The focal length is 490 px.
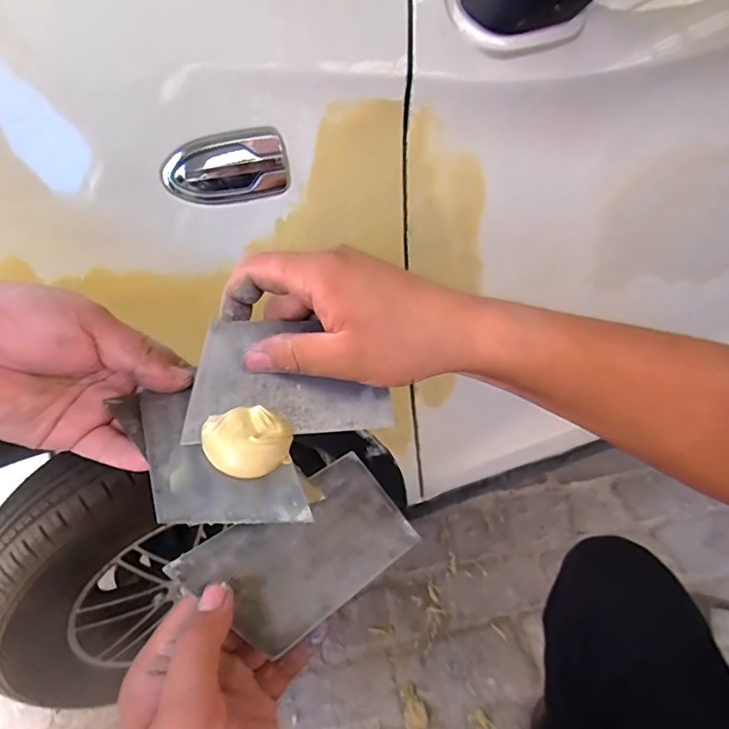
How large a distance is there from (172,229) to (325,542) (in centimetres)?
32.3

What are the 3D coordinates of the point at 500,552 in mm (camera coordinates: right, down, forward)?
(301, 417, 1090)

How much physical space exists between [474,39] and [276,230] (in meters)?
0.26

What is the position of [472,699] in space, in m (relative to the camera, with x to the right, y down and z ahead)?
(0.195, 0.604, 0.886)

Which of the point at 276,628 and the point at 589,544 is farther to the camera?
the point at 589,544

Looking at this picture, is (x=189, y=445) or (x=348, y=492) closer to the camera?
(x=189, y=445)

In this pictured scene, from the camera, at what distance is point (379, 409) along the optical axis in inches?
12.73

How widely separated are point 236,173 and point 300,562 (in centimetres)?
34.7

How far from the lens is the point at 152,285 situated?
0.47 meters

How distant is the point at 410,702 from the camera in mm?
887

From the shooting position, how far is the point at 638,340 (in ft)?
0.95

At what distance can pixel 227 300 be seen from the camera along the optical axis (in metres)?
0.30

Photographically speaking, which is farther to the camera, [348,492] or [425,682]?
[425,682]

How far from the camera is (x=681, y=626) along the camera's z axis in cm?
54.4

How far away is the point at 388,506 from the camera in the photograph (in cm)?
33.3

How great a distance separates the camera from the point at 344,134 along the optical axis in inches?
18.74

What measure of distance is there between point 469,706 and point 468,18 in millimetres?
1029

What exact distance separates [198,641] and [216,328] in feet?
0.56

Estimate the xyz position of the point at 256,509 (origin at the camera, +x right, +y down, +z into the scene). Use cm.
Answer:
(-5.7, 7.6, 25.8)

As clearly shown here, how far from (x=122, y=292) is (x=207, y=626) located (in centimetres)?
33.3

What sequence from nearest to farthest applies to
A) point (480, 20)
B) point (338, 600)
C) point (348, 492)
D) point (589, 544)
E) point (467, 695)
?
1. point (338, 600)
2. point (348, 492)
3. point (480, 20)
4. point (589, 544)
5. point (467, 695)

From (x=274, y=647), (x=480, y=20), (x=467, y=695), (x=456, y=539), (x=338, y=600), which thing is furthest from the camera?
(x=456, y=539)

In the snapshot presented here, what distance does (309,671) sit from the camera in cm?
94.2
